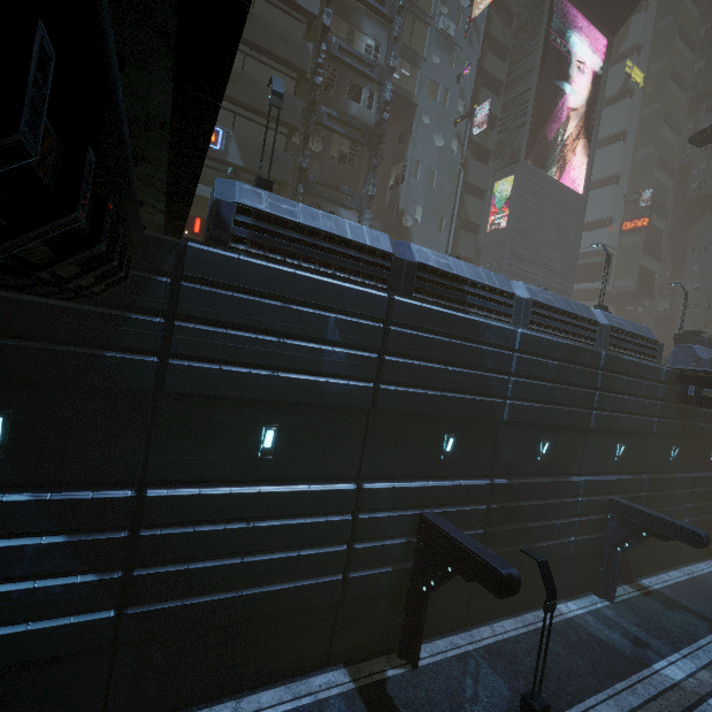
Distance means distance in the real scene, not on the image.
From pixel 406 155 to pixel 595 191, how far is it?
40.7m

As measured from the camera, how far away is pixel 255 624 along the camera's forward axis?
10.5 m

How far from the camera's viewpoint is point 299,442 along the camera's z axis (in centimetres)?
1064

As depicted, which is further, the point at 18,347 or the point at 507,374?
the point at 507,374

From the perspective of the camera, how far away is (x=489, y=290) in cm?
1411

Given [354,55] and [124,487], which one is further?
[354,55]

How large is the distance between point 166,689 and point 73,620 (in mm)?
3257

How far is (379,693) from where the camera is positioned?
11.2 m

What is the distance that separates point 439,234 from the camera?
2800 cm

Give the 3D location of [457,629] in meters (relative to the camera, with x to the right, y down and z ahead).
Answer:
(3.93, 10.63, 14.48)

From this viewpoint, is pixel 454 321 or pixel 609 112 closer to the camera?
pixel 454 321

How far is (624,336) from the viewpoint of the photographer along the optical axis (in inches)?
742

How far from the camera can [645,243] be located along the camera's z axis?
1960 inches

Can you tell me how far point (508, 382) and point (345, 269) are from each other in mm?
7970

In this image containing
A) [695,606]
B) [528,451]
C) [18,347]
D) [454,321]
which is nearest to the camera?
[18,347]

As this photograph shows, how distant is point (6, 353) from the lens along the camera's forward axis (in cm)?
726

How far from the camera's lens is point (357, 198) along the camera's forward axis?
22343 mm

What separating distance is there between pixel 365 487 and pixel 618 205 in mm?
58841

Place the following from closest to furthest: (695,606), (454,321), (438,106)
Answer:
(454,321), (695,606), (438,106)

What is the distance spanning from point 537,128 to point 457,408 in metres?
70.3

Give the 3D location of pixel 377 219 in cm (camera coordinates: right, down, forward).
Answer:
(173, -1089, 2911)

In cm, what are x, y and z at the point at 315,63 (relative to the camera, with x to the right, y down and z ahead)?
(-226, -1637, 2039)

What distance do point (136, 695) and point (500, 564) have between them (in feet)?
32.2
